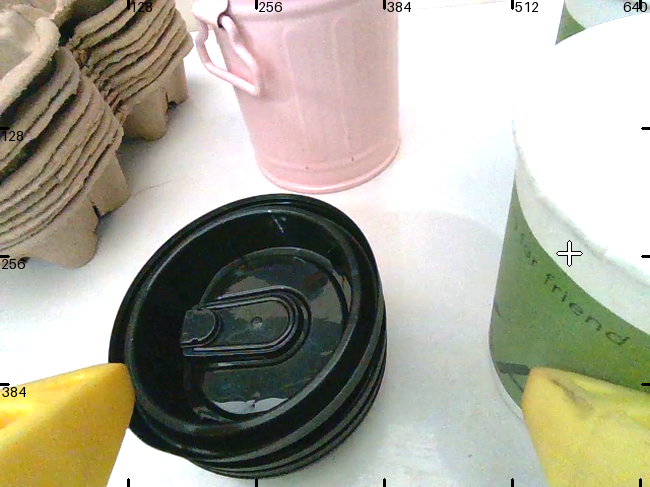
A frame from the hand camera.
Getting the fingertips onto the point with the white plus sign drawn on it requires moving 0.040 m right, 0.041 m up and 0.009 m back.
